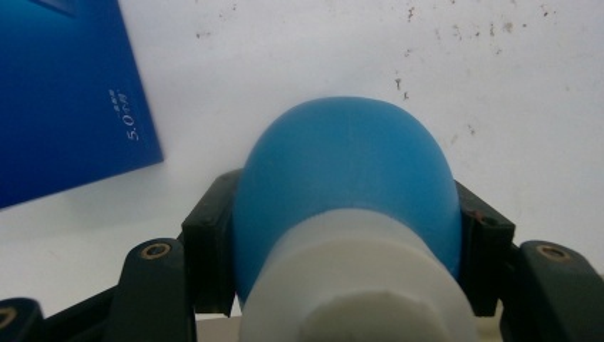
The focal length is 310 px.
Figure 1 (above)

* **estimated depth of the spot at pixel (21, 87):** 136 mm
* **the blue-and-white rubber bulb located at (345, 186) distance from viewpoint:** 73 mm
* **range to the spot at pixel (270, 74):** 217 mm
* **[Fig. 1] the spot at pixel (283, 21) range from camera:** 210 mm
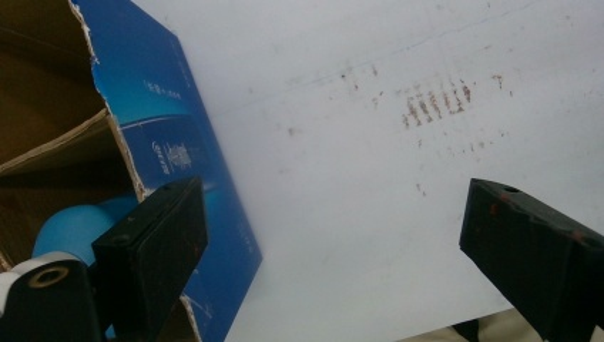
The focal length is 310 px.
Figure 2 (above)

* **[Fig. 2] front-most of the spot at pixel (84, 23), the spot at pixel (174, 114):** the spot at pixel (84, 23)
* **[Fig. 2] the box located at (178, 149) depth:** 215 mm
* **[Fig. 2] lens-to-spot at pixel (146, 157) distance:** 170 mm
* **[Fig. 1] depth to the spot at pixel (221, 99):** 223 mm
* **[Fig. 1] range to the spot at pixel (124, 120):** 198 mm
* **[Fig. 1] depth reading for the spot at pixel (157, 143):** 227 mm
